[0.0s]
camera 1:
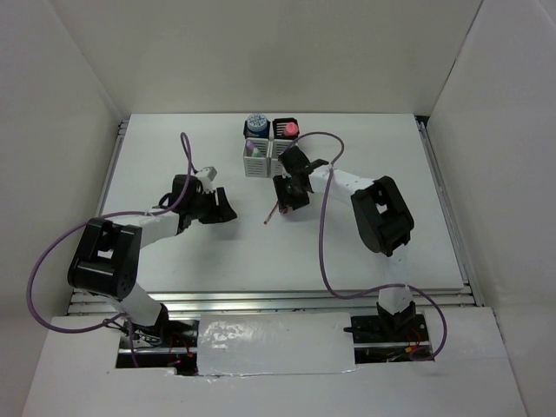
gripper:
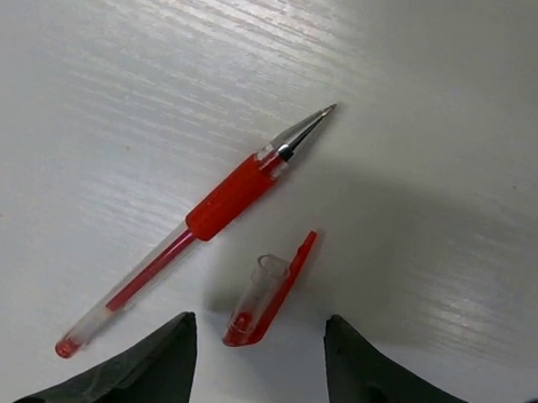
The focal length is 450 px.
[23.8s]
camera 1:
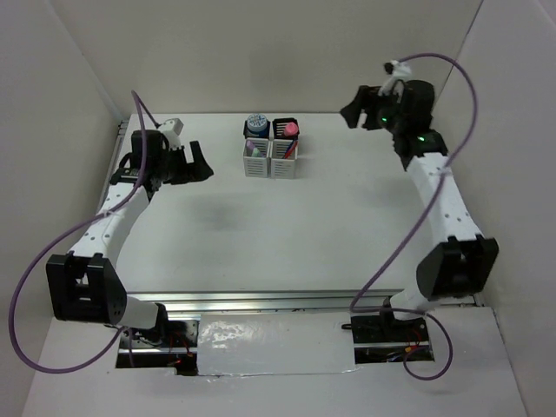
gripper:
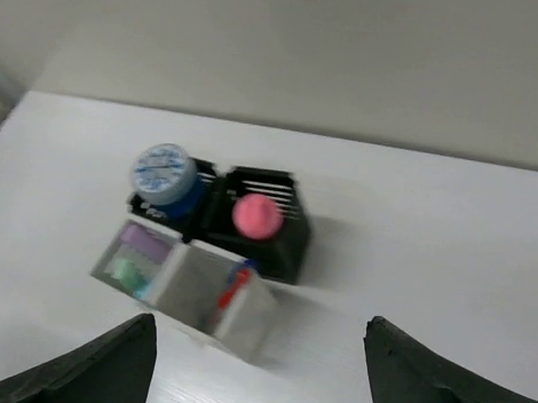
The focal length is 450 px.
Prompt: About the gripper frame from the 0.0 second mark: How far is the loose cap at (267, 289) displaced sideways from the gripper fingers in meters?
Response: 0.003 m right

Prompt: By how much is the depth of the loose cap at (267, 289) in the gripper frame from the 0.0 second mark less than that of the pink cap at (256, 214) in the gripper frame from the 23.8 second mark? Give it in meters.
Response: 0.268 m

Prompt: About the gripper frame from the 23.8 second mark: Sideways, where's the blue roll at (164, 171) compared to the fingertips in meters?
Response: 0.109 m left

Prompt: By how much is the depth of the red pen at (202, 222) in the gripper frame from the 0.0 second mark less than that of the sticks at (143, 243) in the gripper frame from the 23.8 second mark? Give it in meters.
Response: 0.351 m

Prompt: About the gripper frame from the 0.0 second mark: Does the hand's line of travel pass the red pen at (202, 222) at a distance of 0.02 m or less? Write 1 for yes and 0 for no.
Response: 0

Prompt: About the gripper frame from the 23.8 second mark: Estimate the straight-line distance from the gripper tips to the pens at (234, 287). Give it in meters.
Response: 0.287 m

